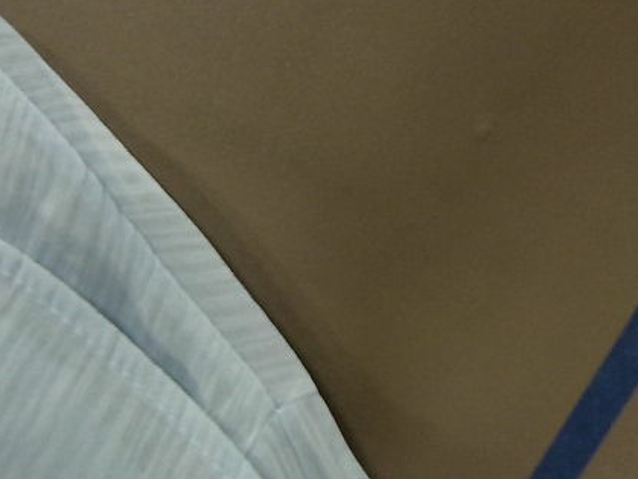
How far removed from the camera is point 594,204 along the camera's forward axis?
0.176m

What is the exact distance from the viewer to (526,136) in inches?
6.93

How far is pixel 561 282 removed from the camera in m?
0.177

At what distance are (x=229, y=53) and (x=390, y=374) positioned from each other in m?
0.092

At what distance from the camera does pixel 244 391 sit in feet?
0.555

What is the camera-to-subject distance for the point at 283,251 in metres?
0.180

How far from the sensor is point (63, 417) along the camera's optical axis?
17.5 cm

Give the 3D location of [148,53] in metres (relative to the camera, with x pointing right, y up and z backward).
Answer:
(-0.044, 0.048, -0.180)

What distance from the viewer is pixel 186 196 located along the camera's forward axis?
0.181 meters

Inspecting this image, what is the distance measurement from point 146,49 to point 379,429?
0.376 ft

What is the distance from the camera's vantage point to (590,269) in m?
0.177

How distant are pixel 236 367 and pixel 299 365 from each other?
0.050 feet

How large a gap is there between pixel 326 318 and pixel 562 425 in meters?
0.064

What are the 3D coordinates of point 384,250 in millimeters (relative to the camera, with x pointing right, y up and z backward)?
(17, -3, -179)

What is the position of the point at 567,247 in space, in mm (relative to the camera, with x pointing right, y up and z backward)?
(61, -2, -177)

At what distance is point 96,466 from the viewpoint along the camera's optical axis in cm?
17.4

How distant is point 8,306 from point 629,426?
0.158 metres
